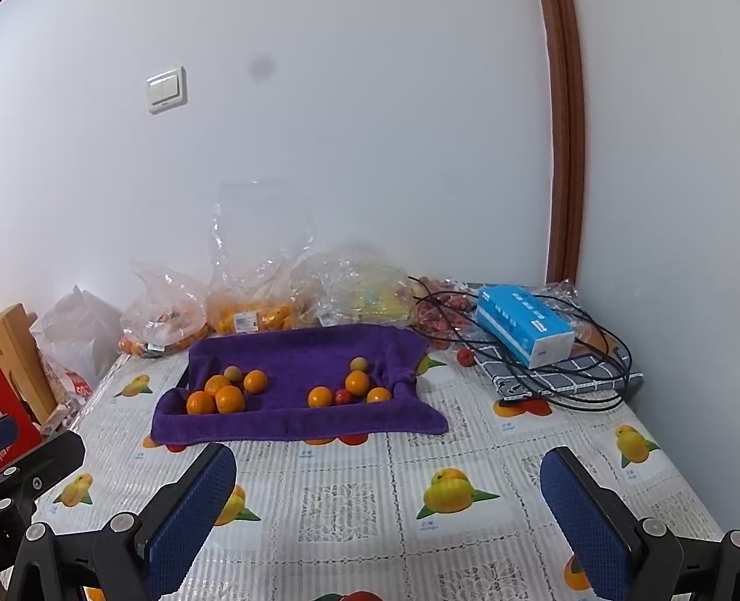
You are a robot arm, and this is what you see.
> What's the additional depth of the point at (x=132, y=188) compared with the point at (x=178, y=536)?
Close to 56.9 centimeters.
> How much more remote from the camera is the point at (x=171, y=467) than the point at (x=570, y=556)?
Estimated 14.1 centimeters.
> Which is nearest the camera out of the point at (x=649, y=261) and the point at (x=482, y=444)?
The point at (x=482, y=444) is closer to the camera.
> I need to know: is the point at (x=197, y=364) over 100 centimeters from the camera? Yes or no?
no
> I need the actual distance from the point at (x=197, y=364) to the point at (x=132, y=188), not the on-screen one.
Just about 44.4 centimeters.
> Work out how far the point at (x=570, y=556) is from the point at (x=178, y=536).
Close to 32.8 centimeters.
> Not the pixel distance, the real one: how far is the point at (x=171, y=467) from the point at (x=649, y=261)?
The distance is about 74.7 centimeters.
